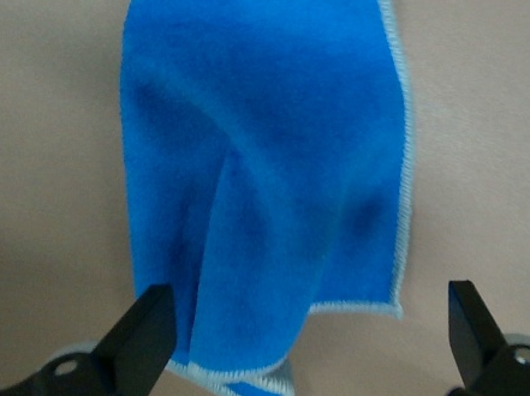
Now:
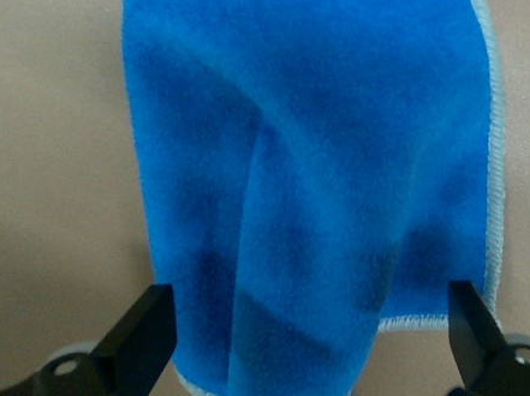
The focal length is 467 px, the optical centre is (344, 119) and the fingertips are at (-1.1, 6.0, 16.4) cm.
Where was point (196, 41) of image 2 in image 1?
[185, 85]
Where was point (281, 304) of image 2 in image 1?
[237, 288]
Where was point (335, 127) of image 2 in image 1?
[288, 158]
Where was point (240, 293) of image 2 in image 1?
[205, 279]
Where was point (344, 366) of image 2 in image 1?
[283, 334]
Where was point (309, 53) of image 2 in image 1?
[271, 99]
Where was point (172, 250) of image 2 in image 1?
[149, 244]
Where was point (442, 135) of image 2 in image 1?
[367, 165]
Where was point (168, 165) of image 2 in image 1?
[152, 176]
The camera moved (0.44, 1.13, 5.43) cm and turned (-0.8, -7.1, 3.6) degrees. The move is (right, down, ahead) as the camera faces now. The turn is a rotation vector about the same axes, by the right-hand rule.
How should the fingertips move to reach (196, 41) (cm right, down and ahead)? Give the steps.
Same point in image 1: (185, 85)
Lens distortion: small
Without the rotation = (185, 85) rotated by (0.8, 7.1, -3.6) degrees = (245, 88)
Shift in x = 245 - 196 = 49 px
Pixels from centre = 245 - 344 = -99 px
Depth = (focal length × move right - pixels from centre × move ahead) / shift = (467 × 0.44 - (-99) × 5.43) / 49 = (205.48 - (-537.57)) / 49 = 743.05 / 49 = 15.2 cm
Right of the camera = (x - centre x) × depth / focal length = (196 - 344) × 15.2 / 467 = -4.8 cm
Down from the camera = (y - centre y) × depth / focal length = (41 - 119) × 15.2 / 467 = -2.5 cm
From the fingertips = (right, down, depth) - fingertips = (-4.8, -2.5, 15.2) - (-1.1, 6.0, 16.4) = (-3.7, -8.5, -1.2) cm
Between the fingers? no
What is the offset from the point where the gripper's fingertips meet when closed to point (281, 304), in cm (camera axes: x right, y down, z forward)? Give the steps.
Same point in image 1: (237, 288)
Lens distortion: small
Without the rotation = (237, 288) rotated by (0.8, 7.1, -3.6) degrees = (307, 282)
Shift in x = 307 - 281 = 26 px
Pixels from centre = 307 - 344 = -37 px
Depth = (focal length × move right - pixels from centre × move ahead) / shift = (467 × 0.44 - (-37) × 5.43) / 26 = (205.48 - (-200.91)) / 26 = 406.39 / 26 = 15.6 cm
Right of the camera = (x - centre x) × depth / focal length = (281 - 344) × 15.6 / 467 = -2.1 cm
Down from the camera = (y - centre y) × depth / focal length = (304 - 119) × 15.6 / 467 = 6.2 cm
From the fingertips = (right, down, depth) - fingertips = (-2.1, 6.2, 15.6) - (-1.1, 6.0, 16.4) = (-1.0, 0.2, -0.8) cm
Between the fingers? yes
